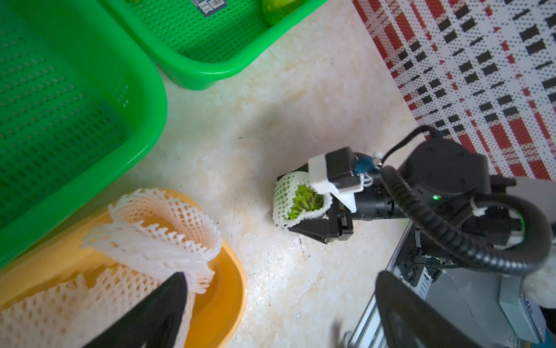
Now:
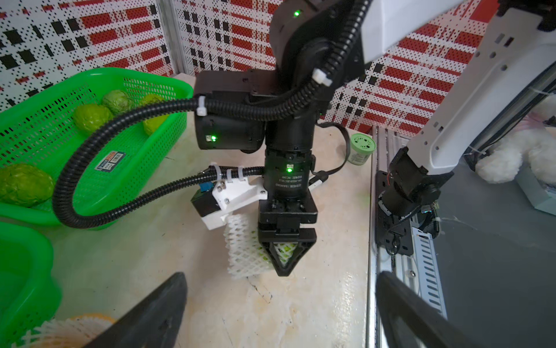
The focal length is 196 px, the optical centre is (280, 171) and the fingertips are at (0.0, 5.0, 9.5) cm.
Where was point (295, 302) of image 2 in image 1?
[323, 271]
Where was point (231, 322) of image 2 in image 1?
[274, 258]
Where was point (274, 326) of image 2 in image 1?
[302, 280]
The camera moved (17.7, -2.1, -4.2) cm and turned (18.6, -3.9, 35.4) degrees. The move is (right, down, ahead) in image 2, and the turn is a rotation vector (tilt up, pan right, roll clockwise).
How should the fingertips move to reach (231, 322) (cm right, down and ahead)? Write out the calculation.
In image 1: (274, 258)
Lens distortion: small
Without the rotation = (274, 258) rotated by (-18.6, 3.9, -35.4) degrees = (373, 326)
Disparity in x = 373 - 231 = 142 px
Pixels from centre = 373 - 280 = 93 px
Depth = (focal length * move right - pixels from centre * move ahead) / disparity = (196 * 17.7 - 93 * (-4.2)) / 142 = (3469.2 - (-390.6)) / 142 = 3859.8 / 142 = 27.2 cm
Right of the camera ~ -6.9 cm
Down from the camera ~ 19.6 cm
From the fingertips = (right, down, depth) - fingertips = (-6.9, 19.6, 27.2) - (0.0, 5.0, 9.5) = (-6.9, 14.6, 17.7) cm
Between the fingers? no
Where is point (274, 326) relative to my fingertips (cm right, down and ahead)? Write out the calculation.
In image 1: (302, 280)
Lens distortion: small
Without the rotation = (302, 280) rotated by (-18.6, 3.9, -35.4) degrees = (422, 333)
Disparity in x = 422 - 274 = 148 px
Pixels from centre = 422 - 280 = 142 px
Depth = (focal length * move right - pixels from centre * move ahead) / disparity = (196 * 17.7 - 142 * (-4.2)) / 148 = (3469.2 - (-596.4)) / 148 = 4065.6 / 148 = 27.5 cm
Right of the camera ~ -1.0 cm
Down from the camera ~ 20.4 cm
From the fingertips = (right, down, depth) - fingertips = (-1.0, 20.4, 27.5) - (0.0, 5.0, 9.5) = (-1.0, 15.4, 18.0) cm
Between the fingers? no
